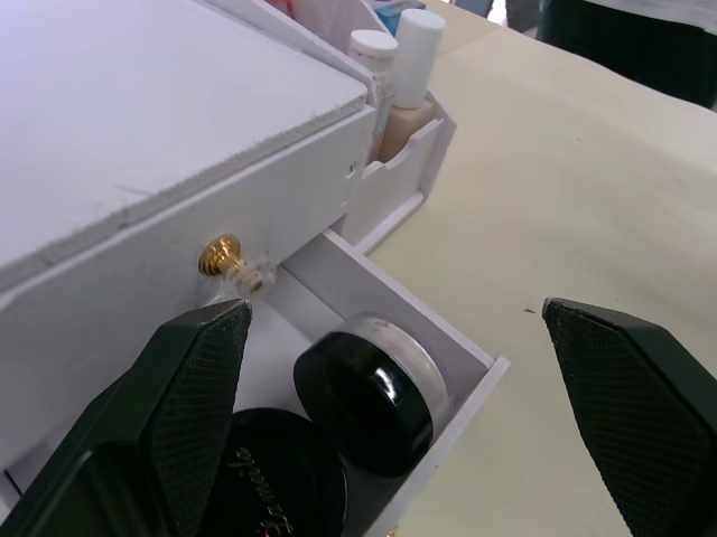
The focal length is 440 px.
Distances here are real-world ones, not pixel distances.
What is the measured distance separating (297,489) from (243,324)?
6.6cm

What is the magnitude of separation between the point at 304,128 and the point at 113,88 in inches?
2.28

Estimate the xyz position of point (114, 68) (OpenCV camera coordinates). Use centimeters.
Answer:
(-7.6, -6.3, 13.8)

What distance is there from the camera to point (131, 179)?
10.6 cm

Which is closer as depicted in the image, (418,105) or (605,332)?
(605,332)

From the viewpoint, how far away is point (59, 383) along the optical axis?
10.1cm

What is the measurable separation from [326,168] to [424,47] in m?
0.115

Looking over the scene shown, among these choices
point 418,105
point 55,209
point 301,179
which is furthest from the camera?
point 418,105

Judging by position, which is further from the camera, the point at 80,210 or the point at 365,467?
the point at 365,467

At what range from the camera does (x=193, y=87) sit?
139 mm

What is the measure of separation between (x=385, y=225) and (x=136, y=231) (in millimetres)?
183

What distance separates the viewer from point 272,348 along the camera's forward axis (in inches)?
7.82

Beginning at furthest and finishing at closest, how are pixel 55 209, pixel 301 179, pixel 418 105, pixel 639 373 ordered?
pixel 418 105, pixel 301 179, pixel 55 209, pixel 639 373

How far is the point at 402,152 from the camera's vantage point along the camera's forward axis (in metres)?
0.246

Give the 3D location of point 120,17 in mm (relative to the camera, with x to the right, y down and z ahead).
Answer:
(-87, -92, 160)

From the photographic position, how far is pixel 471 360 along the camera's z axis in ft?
0.558

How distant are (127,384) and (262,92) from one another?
0.111 m

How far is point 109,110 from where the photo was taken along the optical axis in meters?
0.123

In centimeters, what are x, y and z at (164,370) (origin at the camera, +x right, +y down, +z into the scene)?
(-2.8, 1.5, 6.5)

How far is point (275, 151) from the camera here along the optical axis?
0.416 ft

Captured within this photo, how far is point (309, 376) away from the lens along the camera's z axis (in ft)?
0.532

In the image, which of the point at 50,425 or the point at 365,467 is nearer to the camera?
the point at 50,425

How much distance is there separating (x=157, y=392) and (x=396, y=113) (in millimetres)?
208
